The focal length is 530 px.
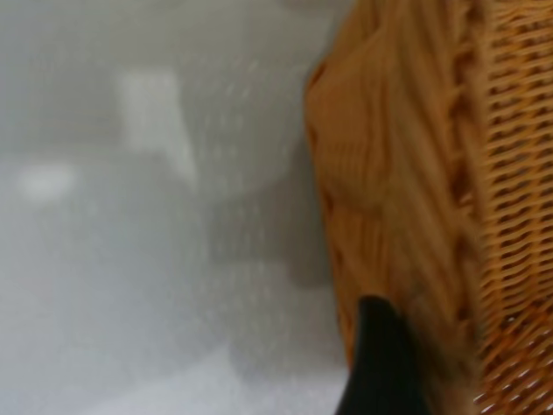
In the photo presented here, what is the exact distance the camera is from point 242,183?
0.19 metres

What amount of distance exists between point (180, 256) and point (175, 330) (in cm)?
2.7

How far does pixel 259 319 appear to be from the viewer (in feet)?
0.67

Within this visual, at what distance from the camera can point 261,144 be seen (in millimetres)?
190

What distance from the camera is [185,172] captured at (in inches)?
7.07

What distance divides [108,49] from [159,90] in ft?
0.06

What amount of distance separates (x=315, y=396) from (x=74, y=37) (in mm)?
161

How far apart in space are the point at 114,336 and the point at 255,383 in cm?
6.0

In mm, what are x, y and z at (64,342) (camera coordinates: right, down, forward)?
(-67, 43, 172)

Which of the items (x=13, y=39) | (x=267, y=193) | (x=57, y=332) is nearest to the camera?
(x=13, y=39)

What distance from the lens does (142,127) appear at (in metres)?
0.17

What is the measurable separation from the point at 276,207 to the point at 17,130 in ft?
0.29

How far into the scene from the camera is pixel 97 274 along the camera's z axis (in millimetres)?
172

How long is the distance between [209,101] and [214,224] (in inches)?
1.65

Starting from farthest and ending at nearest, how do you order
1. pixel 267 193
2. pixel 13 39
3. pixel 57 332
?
pixel 267 193 → pixel 57 332 → pixel 13 39

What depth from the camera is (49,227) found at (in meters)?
0.16

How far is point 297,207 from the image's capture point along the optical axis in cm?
20.1

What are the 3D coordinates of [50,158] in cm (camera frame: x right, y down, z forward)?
(-6.6, -1.4, 16.0)

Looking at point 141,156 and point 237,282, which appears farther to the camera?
point 237,282

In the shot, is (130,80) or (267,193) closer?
(130,80)

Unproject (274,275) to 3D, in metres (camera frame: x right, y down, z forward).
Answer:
(-0.001, 0.026, 0.202)

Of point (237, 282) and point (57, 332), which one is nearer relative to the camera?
point (57, 332)

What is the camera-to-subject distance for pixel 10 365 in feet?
0.54
